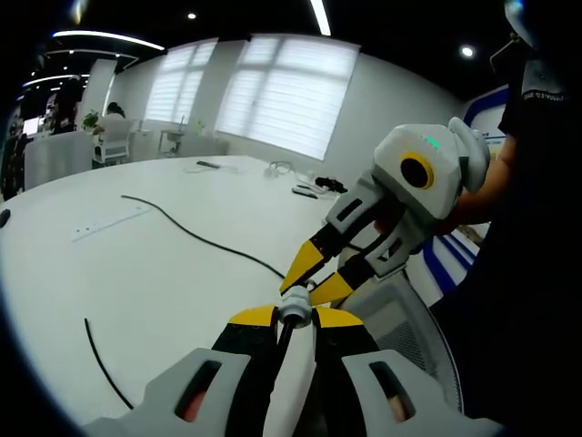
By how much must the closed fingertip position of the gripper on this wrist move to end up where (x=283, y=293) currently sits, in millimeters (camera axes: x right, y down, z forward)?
(-13, 5, 42)

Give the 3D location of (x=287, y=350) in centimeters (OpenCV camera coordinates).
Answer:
(-1.0, 21.2, 26.1)

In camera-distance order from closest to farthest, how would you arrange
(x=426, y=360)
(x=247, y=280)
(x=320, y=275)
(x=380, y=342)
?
(x=426, y=360) < (x=380, y=342) < (x=247, y=280) < (x=320, y=275)

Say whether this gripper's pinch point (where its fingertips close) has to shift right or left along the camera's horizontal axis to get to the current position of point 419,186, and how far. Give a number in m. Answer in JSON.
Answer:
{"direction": "right", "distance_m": 0.086}

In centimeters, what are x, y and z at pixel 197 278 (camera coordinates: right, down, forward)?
(-19.3, 11.6, 34.1)

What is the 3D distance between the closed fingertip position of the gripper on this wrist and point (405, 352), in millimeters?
209

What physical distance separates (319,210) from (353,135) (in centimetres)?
162.1

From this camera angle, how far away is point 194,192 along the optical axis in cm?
71.2

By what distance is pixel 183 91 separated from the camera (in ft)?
8.61

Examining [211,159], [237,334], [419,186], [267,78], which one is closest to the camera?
[237,334]

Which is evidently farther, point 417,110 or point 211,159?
point 417,110

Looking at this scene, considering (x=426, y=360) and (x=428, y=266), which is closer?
(x=426, y=360)

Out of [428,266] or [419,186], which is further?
[428,266]

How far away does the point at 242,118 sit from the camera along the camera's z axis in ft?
8.23

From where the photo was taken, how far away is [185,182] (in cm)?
78.4

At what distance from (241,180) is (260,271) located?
776mm

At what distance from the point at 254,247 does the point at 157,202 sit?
0.38 m

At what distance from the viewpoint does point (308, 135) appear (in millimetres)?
2336

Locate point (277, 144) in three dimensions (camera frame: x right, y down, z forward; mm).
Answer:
(-220, -1040, 2484)

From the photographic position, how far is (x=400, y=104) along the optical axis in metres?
1.81

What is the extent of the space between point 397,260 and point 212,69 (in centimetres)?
378.5

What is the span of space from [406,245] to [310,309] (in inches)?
3.77

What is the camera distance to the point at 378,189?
0.16 metres

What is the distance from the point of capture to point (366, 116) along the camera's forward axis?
2.00 metres

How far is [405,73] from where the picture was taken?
5.380 feet

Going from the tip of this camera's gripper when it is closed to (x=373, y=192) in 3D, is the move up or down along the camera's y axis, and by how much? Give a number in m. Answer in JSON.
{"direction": "up", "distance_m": 0.084}

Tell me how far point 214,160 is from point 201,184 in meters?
0.67
